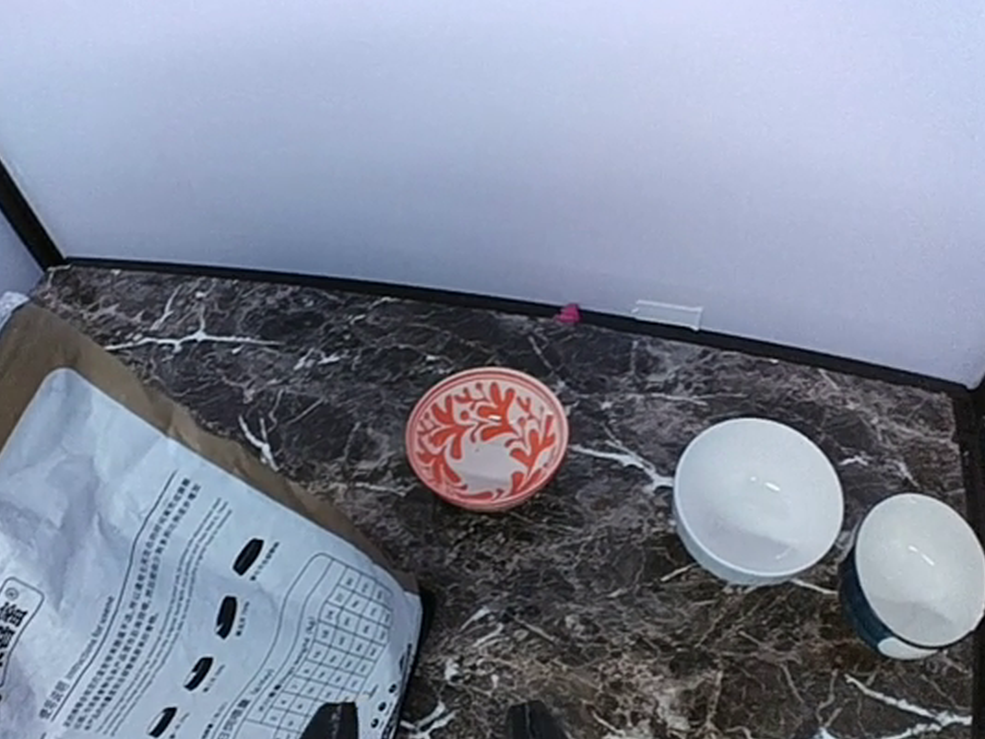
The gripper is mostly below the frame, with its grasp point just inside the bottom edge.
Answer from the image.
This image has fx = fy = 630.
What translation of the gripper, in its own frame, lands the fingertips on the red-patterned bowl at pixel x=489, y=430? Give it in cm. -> 4.5 cm right / 13.8 cm down / 37.2 cm forward
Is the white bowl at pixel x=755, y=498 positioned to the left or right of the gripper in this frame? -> right
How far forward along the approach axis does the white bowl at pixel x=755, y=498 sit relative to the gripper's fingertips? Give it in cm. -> ~27.7 cm
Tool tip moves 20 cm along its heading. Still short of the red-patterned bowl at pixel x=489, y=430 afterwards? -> yep
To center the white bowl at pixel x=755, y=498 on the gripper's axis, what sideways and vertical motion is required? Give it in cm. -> 22.9 cm right / 14.4 cm down
